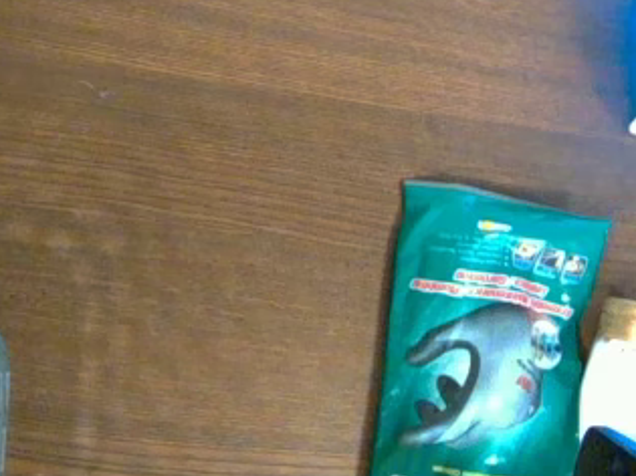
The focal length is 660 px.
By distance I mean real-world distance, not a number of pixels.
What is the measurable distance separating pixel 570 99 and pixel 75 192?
36.3 cm

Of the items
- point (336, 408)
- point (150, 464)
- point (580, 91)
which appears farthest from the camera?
point (580, 91)

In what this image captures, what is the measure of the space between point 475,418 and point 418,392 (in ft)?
0.125

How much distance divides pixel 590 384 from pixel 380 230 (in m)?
0.168

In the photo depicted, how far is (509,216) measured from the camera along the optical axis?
17.84 inches

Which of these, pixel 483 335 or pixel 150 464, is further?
pixel 483 335

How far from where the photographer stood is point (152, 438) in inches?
16.21

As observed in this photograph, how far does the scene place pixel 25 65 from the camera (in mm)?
434

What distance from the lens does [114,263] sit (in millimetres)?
425

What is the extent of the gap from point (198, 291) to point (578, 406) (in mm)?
260

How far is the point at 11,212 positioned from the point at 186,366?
6.09 inches

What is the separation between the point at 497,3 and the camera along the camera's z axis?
0.505 meters

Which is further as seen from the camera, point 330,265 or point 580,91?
point 580,91

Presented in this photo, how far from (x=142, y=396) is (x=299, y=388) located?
103 millimetres

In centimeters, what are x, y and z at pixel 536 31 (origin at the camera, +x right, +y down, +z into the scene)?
(16.1, -15.5, 50.6)

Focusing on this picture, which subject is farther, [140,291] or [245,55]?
[245,55]

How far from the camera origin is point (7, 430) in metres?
0.395

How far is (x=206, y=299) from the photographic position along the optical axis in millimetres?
432

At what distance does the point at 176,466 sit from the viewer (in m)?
0.412

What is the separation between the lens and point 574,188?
492mm

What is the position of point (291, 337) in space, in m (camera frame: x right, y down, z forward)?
(-0.019, 0.067, 0.438)

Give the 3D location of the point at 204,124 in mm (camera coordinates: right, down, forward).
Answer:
(-80, -79, 451)

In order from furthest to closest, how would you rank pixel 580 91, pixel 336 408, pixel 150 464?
1. pixel 580 91
2. pixel 336 408
3. pixel 150 464
